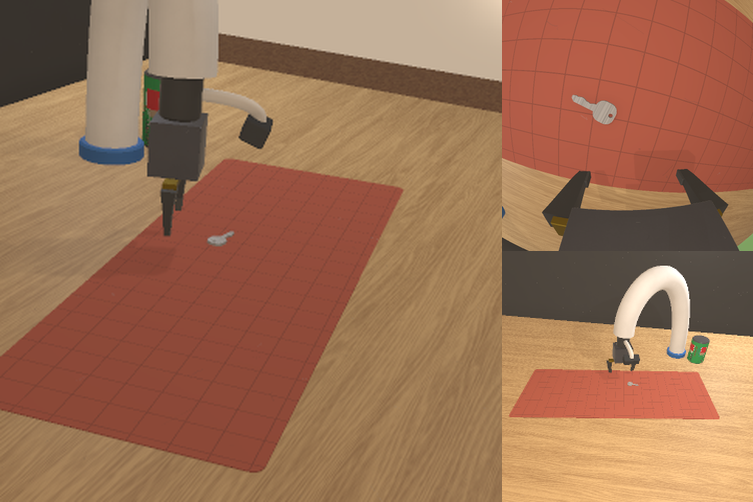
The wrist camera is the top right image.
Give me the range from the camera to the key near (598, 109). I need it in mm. around 124 mm
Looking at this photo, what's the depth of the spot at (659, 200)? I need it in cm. around 17.3 cm
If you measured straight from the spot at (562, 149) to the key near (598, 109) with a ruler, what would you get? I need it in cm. around 6.0 cm
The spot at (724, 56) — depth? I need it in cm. around 11.6 cm
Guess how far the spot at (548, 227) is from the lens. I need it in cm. around 19.0 cm
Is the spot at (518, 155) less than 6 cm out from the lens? no
